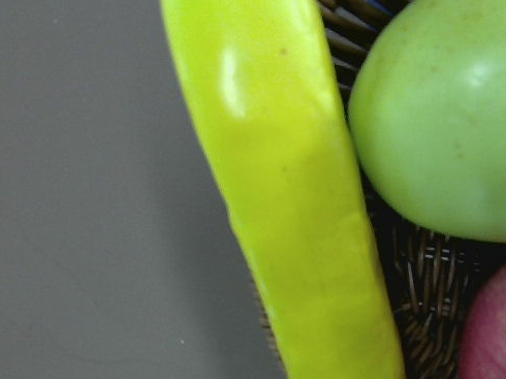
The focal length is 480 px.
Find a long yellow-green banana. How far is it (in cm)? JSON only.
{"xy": [246, 38], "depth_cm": 10.2}
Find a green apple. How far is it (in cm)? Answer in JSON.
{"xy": [489, 107], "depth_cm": 9.4}
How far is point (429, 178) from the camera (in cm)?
10.5
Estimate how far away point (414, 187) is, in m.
0.108
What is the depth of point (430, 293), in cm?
18.3
